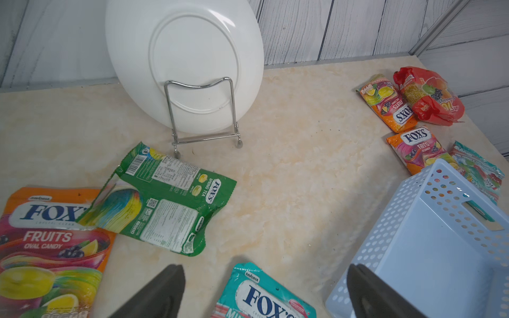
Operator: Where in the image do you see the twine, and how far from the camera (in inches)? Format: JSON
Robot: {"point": null, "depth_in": null}
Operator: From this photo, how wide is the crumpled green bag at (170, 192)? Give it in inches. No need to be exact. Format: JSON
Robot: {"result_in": 6}
